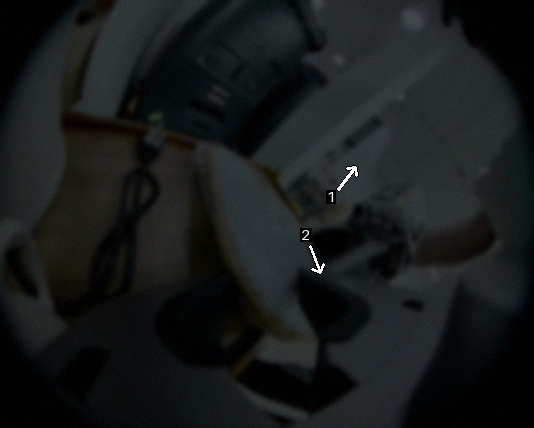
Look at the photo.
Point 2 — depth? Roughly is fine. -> 8 cm
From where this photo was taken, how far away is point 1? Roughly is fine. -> 433 cm
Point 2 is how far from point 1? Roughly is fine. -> 587 cm
